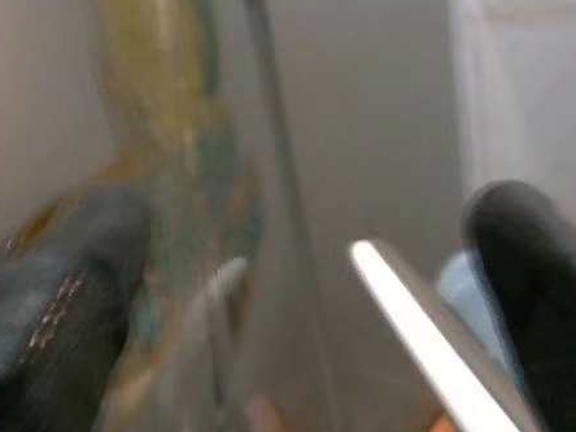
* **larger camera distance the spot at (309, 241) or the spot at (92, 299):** The spot at (309, 241).
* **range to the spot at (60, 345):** 6.3 cm.
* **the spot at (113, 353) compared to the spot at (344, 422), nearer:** The spot at (113, 353).
